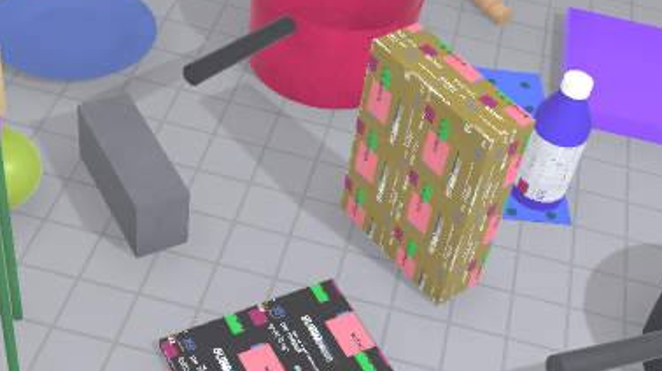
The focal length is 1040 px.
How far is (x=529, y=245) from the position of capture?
1093 mm

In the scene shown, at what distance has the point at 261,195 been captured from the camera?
3.595 feet

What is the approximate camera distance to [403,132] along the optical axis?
3.128ft

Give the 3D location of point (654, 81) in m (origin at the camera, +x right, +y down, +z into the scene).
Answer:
(0.417, -0.135, 1.320)

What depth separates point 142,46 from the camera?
1.218 metres

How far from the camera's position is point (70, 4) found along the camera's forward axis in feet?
4.164

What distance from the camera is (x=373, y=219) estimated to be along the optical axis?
3.450 feet

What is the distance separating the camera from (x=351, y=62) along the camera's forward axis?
1.152 metres

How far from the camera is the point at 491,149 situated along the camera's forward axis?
2.850ft

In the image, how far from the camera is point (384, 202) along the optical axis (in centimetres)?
102.4
